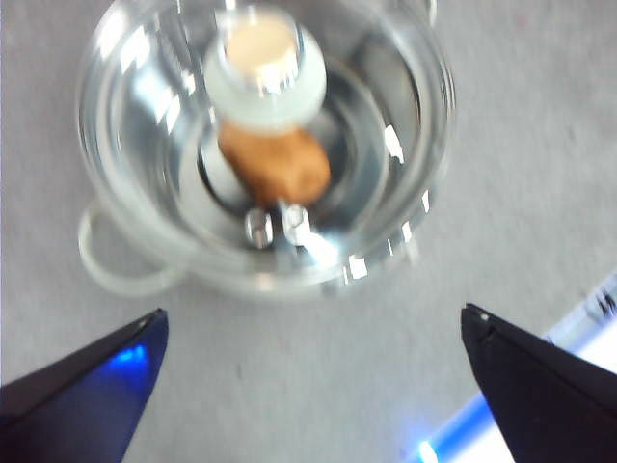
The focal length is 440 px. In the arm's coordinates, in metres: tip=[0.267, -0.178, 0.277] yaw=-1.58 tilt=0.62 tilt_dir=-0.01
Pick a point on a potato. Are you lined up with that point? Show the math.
Potato: at (274, 165)
Where the gripper would land if lowered vertically: (316, 339)
Error right in the image ≈ -0.029 m
Error up in the image ≈ 0.120 m
Image right, in the arm's axes = (cos(yaw), sin(yaw)) = (cos(-1.58), sin(-1.58)) = (-0.009, -1.000)
Image up, in the arm's axes = (-sin(yaw), cos(yaw)) = (1.000, -0.009)
Move = error right × image right + error up × image up = -0.029 × (-0.009, -1.000) + 0.120 × (1.000, -0.009) = (0.120, 0.028) m
New position = tip + move = (0.267, -0.178) + (0.120, 0.028) = (0.387, -0.150) m
Distance to move = √(0.120² + 0.028²) = 0.123 m
Lined up (within 0.02 m)? 0.123 ≥ 0.02, so no
